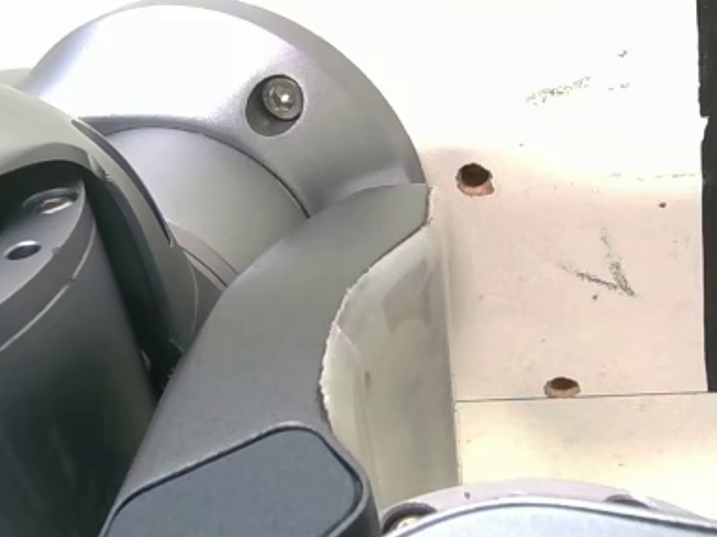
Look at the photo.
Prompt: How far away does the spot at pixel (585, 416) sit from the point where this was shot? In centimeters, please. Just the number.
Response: 21.0

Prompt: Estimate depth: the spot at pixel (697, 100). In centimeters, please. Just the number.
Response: 15.0

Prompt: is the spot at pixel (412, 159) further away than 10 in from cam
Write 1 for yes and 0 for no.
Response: 0

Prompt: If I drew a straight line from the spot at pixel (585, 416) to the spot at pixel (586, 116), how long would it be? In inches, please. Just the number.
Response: 3.7

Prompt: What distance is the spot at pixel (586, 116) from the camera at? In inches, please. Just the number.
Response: 6.2

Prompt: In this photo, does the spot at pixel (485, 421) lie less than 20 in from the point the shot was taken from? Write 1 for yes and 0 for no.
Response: 1

